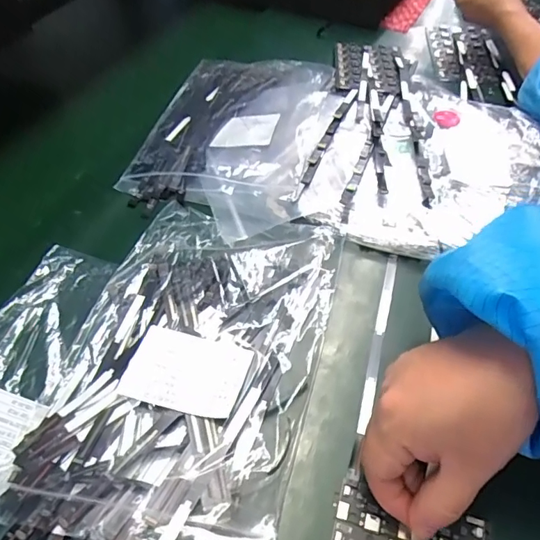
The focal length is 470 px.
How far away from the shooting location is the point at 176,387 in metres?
0.280

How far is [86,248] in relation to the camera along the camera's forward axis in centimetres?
36.2

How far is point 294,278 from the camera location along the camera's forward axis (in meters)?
0.330

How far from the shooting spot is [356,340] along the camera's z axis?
31.1cm

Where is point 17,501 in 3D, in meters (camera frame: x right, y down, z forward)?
(-0.127, 0.116, 0.238)

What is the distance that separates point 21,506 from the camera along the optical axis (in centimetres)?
23.6

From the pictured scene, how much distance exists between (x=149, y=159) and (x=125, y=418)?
0.237 m

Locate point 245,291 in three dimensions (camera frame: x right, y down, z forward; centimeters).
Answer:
(-1.7, 1.5, 32.2)

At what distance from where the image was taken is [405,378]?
8.98 inches

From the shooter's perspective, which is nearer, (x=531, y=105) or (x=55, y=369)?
(x=55, y=369)

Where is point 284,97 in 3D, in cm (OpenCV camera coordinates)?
(1.5, -17.7, 48.6)

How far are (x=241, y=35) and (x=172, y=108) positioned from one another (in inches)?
9.68

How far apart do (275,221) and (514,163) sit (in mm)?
211

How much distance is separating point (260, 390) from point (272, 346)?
0.031 m

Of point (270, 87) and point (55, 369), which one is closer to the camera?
point (55, 369)

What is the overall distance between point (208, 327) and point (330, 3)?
1.698 ft

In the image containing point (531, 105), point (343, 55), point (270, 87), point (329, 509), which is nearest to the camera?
point (329, 509)

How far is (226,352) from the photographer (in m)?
0.298

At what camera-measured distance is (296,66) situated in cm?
52.4

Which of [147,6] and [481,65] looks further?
[147,6]

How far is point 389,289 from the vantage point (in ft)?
1.107

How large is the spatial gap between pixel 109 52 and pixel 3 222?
665mm

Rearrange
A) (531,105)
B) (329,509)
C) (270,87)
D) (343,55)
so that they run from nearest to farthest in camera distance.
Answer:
(329,509) → (531,105) → (270,87) → (343,55)
